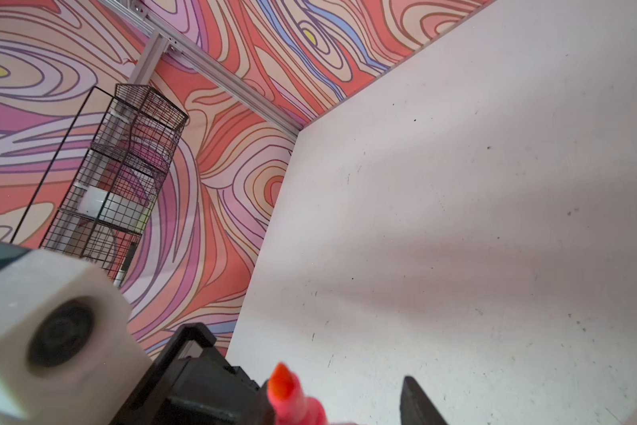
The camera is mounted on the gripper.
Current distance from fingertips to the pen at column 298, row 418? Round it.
2 cm
